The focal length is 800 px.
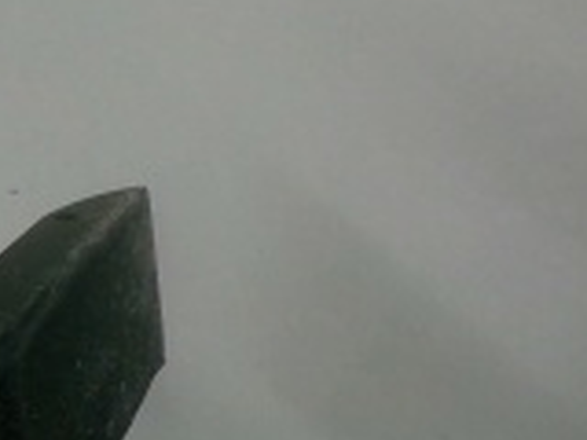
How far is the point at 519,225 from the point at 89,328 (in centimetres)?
7.0

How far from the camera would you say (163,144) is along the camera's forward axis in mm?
147

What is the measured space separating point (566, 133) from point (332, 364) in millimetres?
55

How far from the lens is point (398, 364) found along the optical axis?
0.12 meters

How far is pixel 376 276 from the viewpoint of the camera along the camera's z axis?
126 millimetres

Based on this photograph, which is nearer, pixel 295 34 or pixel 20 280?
pixel 20 280

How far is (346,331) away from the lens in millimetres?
123

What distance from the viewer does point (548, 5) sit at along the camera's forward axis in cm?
14.2

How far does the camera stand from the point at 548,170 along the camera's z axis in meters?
0.13

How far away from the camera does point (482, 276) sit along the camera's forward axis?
12.2cm

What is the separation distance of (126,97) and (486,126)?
6.7cm

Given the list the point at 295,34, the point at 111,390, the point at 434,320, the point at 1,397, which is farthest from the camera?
the point at 295,34

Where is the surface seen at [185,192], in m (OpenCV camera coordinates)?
(-0.018, -0.005, 0.141)

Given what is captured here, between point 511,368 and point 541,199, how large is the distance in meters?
0.03

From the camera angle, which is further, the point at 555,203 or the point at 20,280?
the point at 555,203

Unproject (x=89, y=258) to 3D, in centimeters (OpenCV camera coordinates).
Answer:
(-2.0, 0.4, 8.4)

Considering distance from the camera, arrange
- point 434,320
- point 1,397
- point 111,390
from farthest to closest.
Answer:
point 434,320 > point 111,390 > point 1,397

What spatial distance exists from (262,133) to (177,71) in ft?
0.08

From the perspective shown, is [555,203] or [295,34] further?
[295,34]

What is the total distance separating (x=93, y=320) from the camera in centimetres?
8.5

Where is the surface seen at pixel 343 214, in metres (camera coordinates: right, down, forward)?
(0.009, -0.001, 0.132)

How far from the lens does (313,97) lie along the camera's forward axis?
144mm
